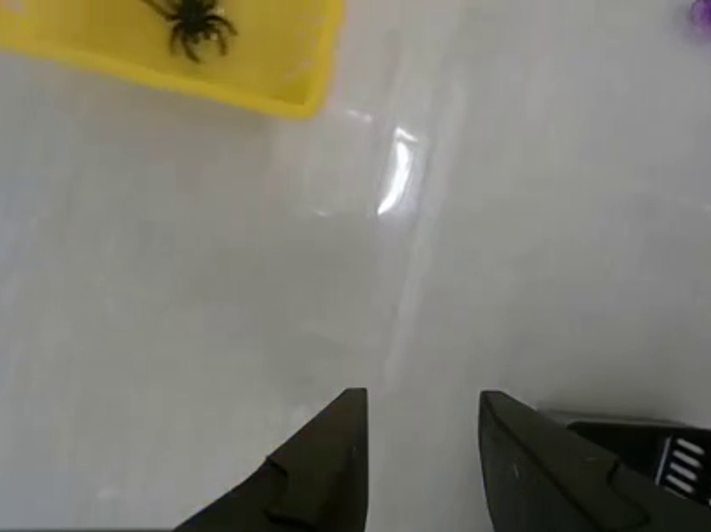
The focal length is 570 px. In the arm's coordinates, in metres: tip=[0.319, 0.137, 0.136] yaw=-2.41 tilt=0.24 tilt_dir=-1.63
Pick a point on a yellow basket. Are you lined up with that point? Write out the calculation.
Yellow basket: pixel (101, 33)
Where the gripper would land: (343, 304)
Offset right in the picture ≈ -0.087 m
Offset up in the picture ≈ 0.104 m
Picture right, in the arm's axes = (cos(yaw), sin(yaw)) = (cos(-2.41), sin(-2.41)) = (-0.744, -0.668)
Picture up, in the arm's axes = (-sin(yaw), cos(yaw)) = (0.668, -0.744)
Move = offset right * picture right + offset up * picture up = -0.087 * (-0.744, -0.668) + 0.104 * (0.668, -0.744) = (0.134, -0.019) m
New position = tip + move = (0.319, 0.137) + (0.134, -0.019) = (0.453, 0.118) m
Distance to move = sqrt(0.134^2 + (-0.019)^2) = 0.135 m
Lined up (within 0.02 m)? 0.135 >= 0.02, so no
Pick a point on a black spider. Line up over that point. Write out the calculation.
Black spider: pixel (205, 30)
Where the gripper would land: (343, 304)
Offset right in the picture ≈ -0.051 m
Offset up in the picture ≈ 0.106 m
Picture right, in the arm's axes = (cos(yaw), sin(yaw)) = (cos(-2.41), sin(-2.41)) = (-0.744, -0.668)
Picture up, in the arm's axes = (-sin(yaw), cos(yaw)) = (0.668, -0.744)
Move = offset right * picture right + offset up * picture up = -0.051 * (-0.744, -0.668) + 0.106 * (0.668, -0.744) = (0.109, -0.045) m
New position = tip + move = (0.319, 0.137) + (0.109, -0.045) = (0.428, 0.092) m
Distance to move = sqrt(0.109^2 + (-0.045)^2) = 0.118 m
Lined up to begin with (within 0.02 m)? 0.118 >= 0.02, so no
